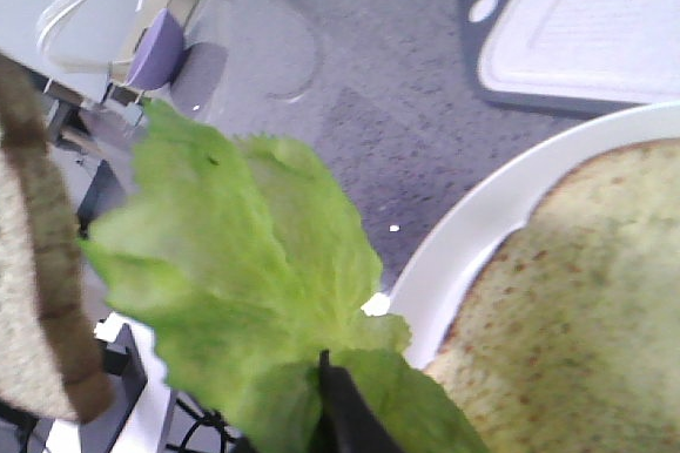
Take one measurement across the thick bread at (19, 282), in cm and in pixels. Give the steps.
Actual span ≈ 12.1 cm
Opposite edges: (19, 68), (19, 406)
Span in pixels = 406 − 68 = 338 px
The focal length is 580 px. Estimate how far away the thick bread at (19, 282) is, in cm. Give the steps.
Distance = focal length × actual span / span in pixels = 580 × 12.1 / 338 = 20.8 cm
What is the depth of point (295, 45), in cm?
52.5
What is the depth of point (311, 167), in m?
0.132
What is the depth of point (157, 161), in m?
0.102
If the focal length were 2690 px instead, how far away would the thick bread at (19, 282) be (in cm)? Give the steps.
Distance = focal length × actual span / span in pixels = 2690 × 12.1 / 338 = 96.3 cm
